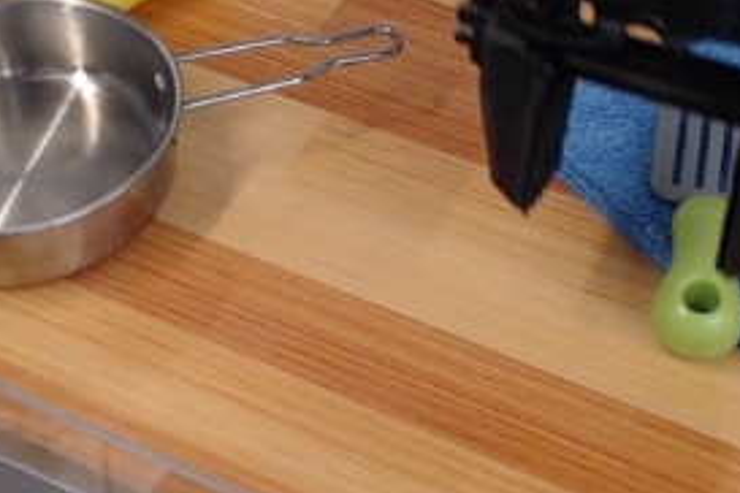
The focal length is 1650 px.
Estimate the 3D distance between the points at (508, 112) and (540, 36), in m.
0.020
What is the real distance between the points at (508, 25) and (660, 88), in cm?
3.7
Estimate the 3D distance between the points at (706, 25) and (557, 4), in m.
0.046
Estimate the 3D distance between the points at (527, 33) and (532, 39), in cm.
0.4
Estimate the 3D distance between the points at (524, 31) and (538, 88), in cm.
1.4
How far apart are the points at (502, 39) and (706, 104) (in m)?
0.048
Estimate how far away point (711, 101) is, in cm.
37.3
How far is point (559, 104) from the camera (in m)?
0.409
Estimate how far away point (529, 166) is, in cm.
39.9
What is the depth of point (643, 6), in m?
0.359
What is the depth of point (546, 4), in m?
0.382
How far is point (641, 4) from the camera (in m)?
0.359
